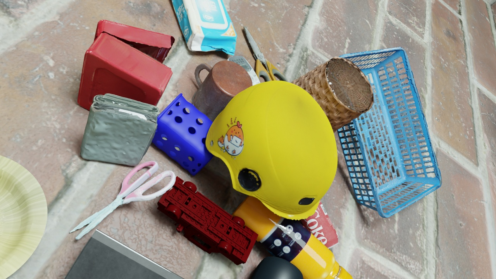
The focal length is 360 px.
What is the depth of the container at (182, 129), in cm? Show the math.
Edges: (160, 113), (211, 159)
True size: about 12.4 cm
Size in the image = sqrt((211 - 160)^2 + (159 - 113)^2) = 69 px
Distance from the camera = focal length * true size / size in the image = 360 * 12.4 / 69 = 64.7 cm
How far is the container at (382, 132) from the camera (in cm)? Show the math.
Edges: (354, 52), (398, 212)
True size: about 39.5 cm
Size in the image = sqrt((398 - 354)^2 + (212 - 52)^2) = 166 px
Distance from the camera = focal length * true size / size in the image = 360 * 39.5 / 166 = 85.7 cm
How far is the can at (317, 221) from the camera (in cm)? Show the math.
Edges: (311, 215), (337, 243)
True size: about 7.6 cm
Size in the image = sqrt((337 - 311)^2 + (243 - 215)^2) = 38 px
Distance from the camera = focal length * true size / size in the image = 360 * 7.6 / 38 = 72.0 cm
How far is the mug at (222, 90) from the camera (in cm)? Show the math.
Edges: (193, 105), (238, 64)
True size: about 12.3 cm
Size in the image = sqrt((238 - 193)^2 + (105 - 64)^2) = 61 px
Distance from the camera = focal length * true size / size in the image = 360 * 12.3 / 61 = 72.6 cm
